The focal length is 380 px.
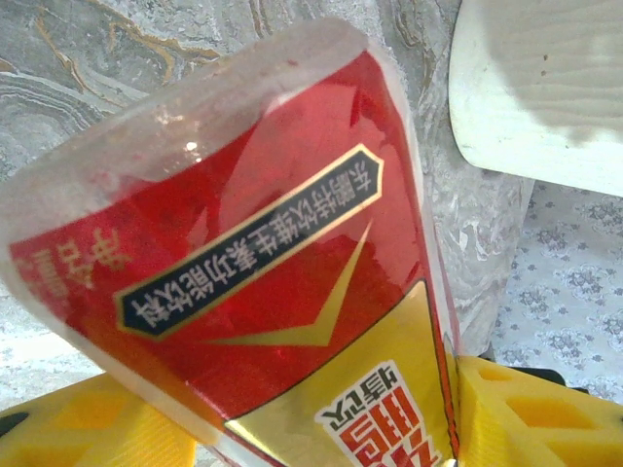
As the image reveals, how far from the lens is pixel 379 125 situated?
0.062m

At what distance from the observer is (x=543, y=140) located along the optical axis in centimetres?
31.3

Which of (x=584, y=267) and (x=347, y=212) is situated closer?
(x=347, y=212)

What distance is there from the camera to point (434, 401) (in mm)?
76

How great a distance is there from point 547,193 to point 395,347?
727 mm

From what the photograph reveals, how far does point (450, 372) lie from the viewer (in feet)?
0.255

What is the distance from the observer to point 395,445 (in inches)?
2.92

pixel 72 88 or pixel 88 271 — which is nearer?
pixel 88 271

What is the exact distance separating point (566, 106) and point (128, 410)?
335mm

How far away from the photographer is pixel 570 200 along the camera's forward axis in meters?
0.647

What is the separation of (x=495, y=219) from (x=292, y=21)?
0.422 metres

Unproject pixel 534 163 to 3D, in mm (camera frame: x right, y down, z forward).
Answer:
(199, -64, 345)

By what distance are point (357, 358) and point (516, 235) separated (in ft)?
2.080

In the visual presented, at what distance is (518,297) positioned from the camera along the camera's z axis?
702 mm

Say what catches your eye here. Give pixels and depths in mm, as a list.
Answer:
- label [254, 253]: 57 mm

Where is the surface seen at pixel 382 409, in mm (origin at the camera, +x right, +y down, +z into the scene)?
(12, 32, 70)

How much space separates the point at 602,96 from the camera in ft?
0.867

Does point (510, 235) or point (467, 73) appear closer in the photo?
point (467, 73)
